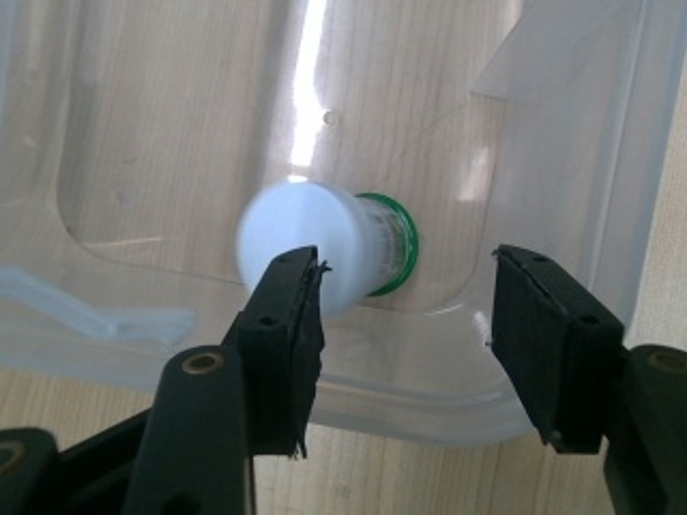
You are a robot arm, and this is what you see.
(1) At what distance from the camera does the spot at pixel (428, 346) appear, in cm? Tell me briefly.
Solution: 19.0 centimetres or so.
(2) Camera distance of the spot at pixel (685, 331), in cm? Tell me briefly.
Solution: About 18.4 centimetres.
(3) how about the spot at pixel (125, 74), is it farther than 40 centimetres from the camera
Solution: nope
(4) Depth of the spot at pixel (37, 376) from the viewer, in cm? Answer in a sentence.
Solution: The camera is 19.9 centimetres from the spot at pixel (37, 376).
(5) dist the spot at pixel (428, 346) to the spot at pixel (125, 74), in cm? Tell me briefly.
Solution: roughly 16.4 centimetres
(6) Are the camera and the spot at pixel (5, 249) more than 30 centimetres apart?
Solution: nope
